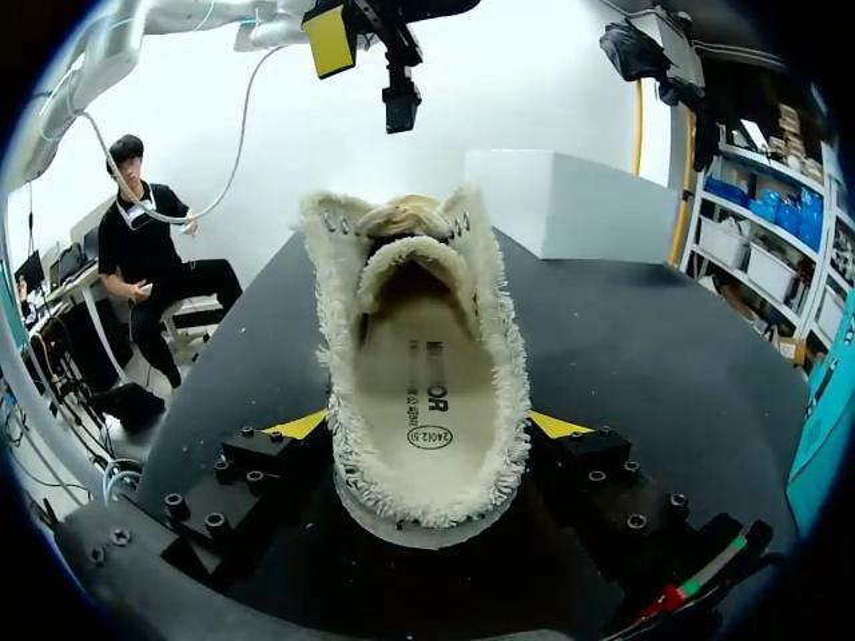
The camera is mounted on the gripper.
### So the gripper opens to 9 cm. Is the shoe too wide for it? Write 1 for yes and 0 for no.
0

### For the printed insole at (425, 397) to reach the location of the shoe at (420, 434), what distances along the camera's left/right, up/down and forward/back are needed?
Left 0.2 cm, down 1.0 cm and back 1.7 cm.

